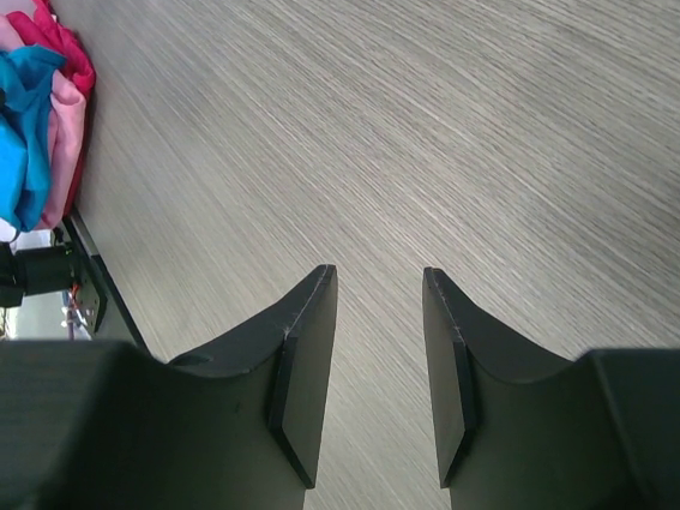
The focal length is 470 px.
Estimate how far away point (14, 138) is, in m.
0.53
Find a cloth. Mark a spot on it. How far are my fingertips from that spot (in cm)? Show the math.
Where the fingertips would meet: at (376, 278), depth ≈ 14.9 cm
Cloth: at (28, 69), depth ≈ 53.3 cm
Forward = object depth − fingertip depth = 53.3 − 14.9 = 38.4 cm
Right of the fingertips ≈ -40.7 cm
Down from the fingertips ≈ -19.3 cm
Straight-line distance = √(forward² + right² + down²) = √(38.4² + (-40.7)² + (-19.3)²) = 59.2 cm
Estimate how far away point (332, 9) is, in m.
0.28
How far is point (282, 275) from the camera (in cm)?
34.2
